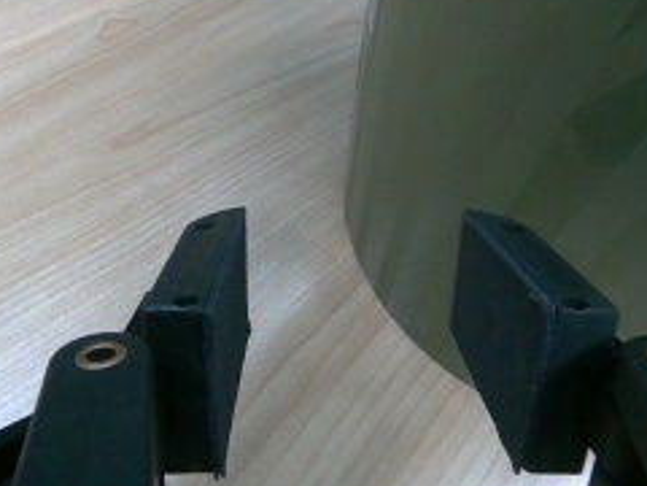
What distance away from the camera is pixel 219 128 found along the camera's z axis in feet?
0.752

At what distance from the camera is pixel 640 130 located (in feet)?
0.325

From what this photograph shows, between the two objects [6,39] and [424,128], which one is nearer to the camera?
[424,128]

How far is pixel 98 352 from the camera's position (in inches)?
2.83

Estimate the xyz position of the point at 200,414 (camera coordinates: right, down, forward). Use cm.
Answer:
(-1.6, 2.3, 7.8)

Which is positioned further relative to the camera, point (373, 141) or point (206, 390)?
point (373, 141)

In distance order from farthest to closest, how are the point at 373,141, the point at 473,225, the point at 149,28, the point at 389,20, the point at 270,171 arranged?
the point at 149,28, the point at 270,171, the point at 373,141, the point at 389,20, the point at 473,225

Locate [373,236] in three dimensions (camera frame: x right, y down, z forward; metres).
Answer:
(0.015, -0.002, 0.183)

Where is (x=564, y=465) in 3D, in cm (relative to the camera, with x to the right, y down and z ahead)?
(3.3, 3.0, 8.1)

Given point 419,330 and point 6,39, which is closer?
point 419,330

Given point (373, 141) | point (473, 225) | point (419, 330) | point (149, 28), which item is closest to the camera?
point (473, 225)

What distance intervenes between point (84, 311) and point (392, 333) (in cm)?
9.8

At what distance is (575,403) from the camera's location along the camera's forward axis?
0.077m

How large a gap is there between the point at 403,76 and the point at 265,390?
99 millimetres

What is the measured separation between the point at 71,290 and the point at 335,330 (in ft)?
0.282

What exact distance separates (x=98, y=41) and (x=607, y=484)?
0.248 meters

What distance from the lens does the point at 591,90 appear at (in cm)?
10.0

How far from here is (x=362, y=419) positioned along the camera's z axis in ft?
0.576

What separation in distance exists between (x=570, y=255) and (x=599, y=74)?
0.032 metres

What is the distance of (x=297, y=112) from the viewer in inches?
9.45

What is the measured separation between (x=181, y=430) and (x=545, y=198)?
0.072 meters

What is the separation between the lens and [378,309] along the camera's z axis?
0.645 feet

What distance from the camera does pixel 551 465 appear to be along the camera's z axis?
0.081 m
